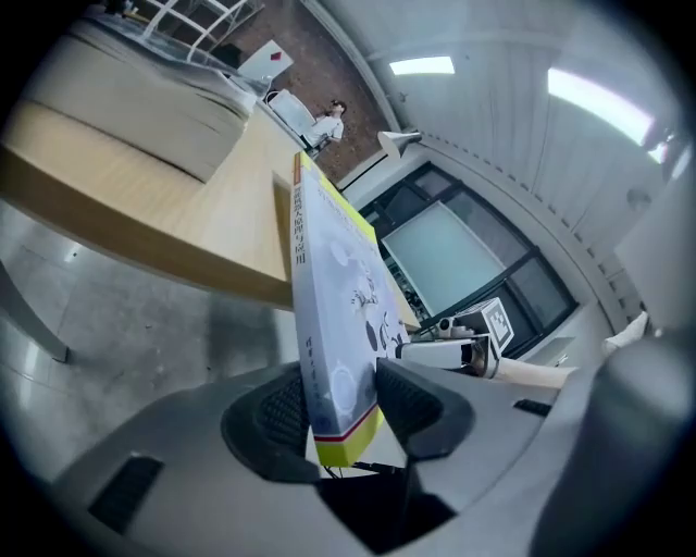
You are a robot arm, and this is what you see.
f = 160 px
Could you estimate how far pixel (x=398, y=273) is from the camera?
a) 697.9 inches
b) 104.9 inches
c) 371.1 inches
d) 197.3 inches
b
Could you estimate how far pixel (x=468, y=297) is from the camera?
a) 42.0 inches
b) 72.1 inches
b
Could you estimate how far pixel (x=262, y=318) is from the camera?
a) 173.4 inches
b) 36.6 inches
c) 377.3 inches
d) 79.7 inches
b
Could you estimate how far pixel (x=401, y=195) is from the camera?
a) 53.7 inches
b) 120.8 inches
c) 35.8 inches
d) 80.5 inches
b
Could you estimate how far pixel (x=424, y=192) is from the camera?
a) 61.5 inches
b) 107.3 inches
b
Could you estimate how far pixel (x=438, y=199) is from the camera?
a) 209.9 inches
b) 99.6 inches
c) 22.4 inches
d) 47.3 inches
b
